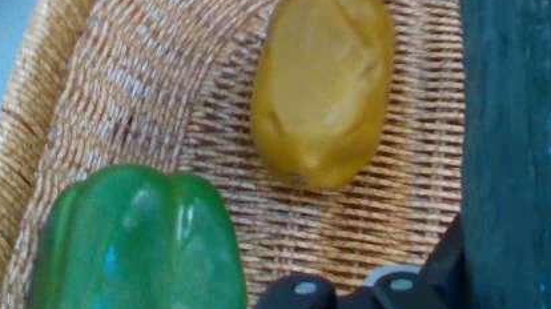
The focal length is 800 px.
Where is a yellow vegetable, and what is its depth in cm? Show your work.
Location: (326, 55)
Opposite edges: (257, 72), (387, 91)
Apparent span = sqrt((387 - 257)**2 + (91 - 72)**2) = 131 px
Actual span ~ 5.1 cm
Distance from the camera = focal length * actual span / apparent span = 800 * 5.1 / 131 = 31.1 cm
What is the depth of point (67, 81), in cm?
31.6
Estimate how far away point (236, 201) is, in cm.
34.6
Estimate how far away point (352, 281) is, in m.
0.329
